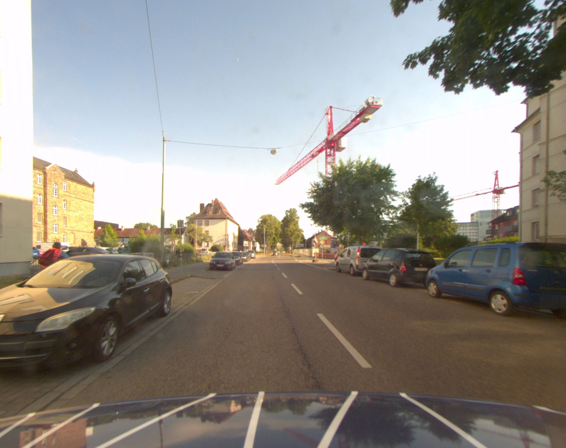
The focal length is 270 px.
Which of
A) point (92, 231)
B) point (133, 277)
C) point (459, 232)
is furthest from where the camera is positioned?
point (92, 231)

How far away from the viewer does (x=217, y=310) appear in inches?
290

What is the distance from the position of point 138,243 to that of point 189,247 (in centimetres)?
1136

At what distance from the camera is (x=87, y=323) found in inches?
128

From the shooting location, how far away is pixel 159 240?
24738 mm

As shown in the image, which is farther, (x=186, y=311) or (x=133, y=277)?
(x=186, y=311)

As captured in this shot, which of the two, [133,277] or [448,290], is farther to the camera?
[448,290]

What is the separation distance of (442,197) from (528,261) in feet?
41.3

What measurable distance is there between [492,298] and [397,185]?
23.5 metres

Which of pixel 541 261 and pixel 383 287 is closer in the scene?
pixel 541 261

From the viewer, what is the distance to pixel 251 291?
1075 centimetres

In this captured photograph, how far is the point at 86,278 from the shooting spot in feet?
14.3

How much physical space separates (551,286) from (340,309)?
4.47 metres

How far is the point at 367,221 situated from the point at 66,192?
64402mm

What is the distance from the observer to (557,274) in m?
6.61

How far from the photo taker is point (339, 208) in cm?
2809

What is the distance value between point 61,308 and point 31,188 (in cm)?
1290

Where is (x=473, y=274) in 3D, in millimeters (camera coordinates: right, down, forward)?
(4822, 1319, 7337)

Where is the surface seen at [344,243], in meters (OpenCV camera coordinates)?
(12.17, 4.12, 56.98)

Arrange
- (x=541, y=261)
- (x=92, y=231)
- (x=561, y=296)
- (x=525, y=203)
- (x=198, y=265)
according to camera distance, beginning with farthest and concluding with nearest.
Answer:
(x=92, y=231)
(x=525, y=203)
(x=198, y=265)
(x=541, y=261)
(x=561, y=296)

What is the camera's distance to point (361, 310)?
25.6 feet

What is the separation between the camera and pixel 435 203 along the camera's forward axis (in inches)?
727

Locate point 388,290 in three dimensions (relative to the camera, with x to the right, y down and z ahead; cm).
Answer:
(470, 302, 1258)
